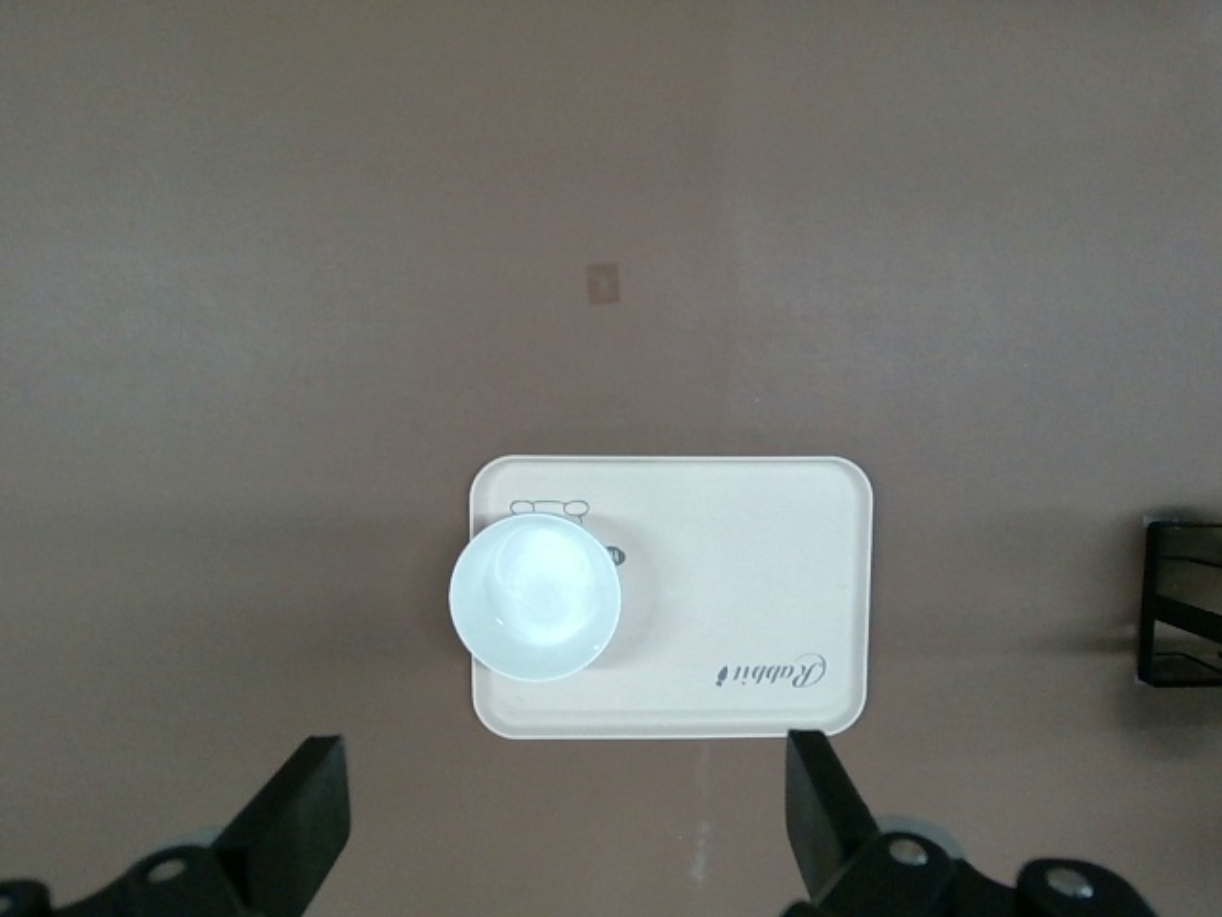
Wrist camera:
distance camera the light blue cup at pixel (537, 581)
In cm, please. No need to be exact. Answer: 55 cm
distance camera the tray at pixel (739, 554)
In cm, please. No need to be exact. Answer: 57 cm
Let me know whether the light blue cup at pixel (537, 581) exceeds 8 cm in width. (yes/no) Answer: Yes
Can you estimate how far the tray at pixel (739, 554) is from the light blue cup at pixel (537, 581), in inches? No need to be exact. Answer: 6 in
